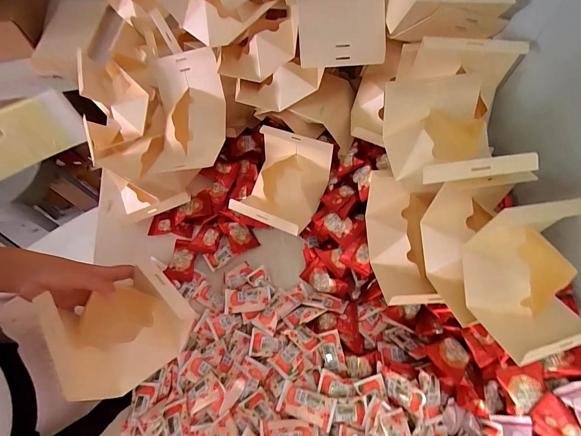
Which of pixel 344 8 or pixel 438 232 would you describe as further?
pixel 344 8

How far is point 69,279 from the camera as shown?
1.167ft

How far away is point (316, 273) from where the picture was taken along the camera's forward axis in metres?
0.531

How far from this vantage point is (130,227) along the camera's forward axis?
1.844ft

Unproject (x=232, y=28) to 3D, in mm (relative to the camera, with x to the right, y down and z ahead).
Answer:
(-103, -341, 559)

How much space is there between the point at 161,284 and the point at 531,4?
1.911 feet

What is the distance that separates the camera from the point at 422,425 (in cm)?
39.0

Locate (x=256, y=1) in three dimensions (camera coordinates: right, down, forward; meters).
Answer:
(-0.067, -0.421, 0.606)

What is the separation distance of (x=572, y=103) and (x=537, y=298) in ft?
0.832

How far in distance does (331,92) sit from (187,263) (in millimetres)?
389

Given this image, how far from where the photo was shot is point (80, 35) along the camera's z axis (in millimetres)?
788

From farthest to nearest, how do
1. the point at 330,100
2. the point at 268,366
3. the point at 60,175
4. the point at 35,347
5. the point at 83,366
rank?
the point at 60,175 → the point at 330,100 → the point at 268,366 → the point at 35,347 → the point at 83,366

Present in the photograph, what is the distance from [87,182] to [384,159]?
1156 mm

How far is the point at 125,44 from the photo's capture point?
2.570 feet

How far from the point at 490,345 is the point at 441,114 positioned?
0.311 m

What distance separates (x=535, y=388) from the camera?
0.381 m

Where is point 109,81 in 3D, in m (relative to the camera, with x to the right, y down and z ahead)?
(-0.363, -0.273, 0.625)

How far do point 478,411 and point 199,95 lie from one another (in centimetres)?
64.8

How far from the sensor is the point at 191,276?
540mm

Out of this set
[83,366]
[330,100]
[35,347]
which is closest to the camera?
[83,366]

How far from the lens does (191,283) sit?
539 millimetres

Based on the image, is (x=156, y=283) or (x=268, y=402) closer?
(x=156, y=283)
